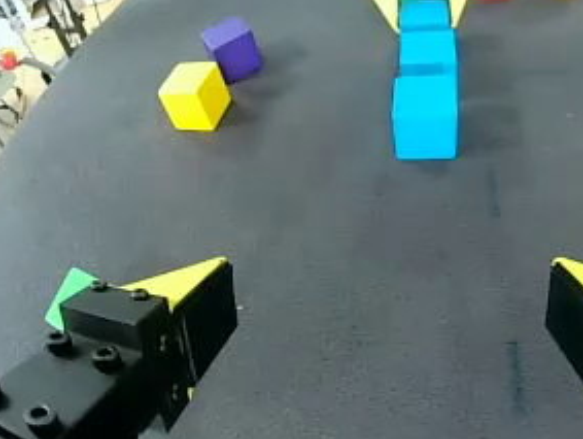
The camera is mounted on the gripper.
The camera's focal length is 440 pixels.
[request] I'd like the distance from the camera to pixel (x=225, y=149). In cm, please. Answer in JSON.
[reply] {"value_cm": 24.9}
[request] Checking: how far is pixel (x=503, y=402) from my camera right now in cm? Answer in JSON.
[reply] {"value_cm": 13.6}
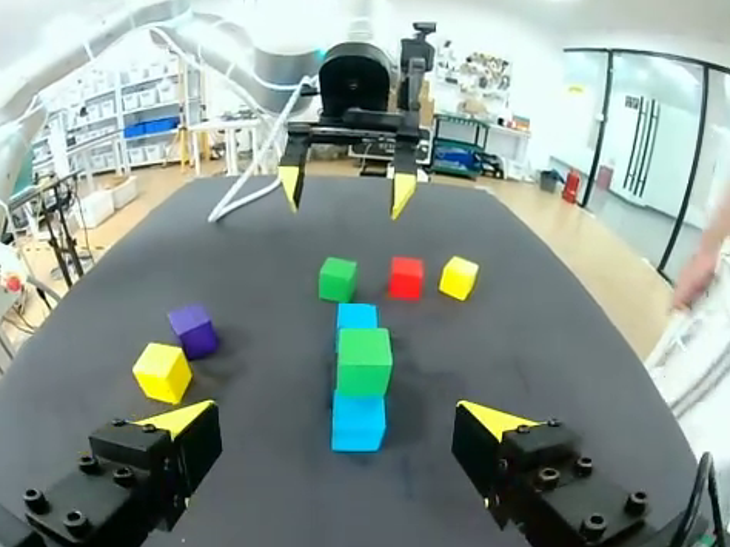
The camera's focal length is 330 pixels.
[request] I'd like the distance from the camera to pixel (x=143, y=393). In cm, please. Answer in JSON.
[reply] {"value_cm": 19.1}
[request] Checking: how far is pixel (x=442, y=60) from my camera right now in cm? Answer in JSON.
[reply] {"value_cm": 358.3}
